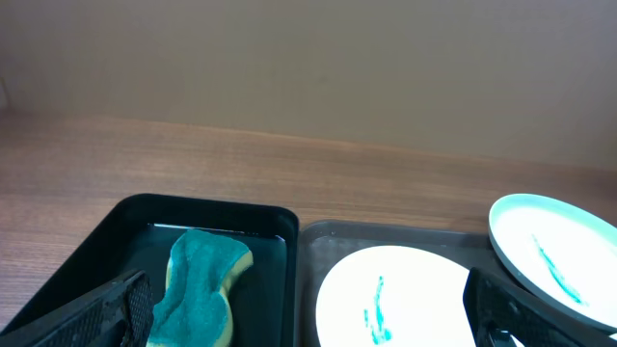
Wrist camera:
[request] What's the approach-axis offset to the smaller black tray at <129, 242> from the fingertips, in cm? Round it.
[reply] 19
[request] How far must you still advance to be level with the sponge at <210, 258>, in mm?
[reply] 146
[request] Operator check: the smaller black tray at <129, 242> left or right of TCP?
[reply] left
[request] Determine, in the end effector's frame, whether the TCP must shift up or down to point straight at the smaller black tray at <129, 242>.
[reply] down
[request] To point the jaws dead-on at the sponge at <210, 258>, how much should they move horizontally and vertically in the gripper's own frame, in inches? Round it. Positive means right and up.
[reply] (-3, -5)
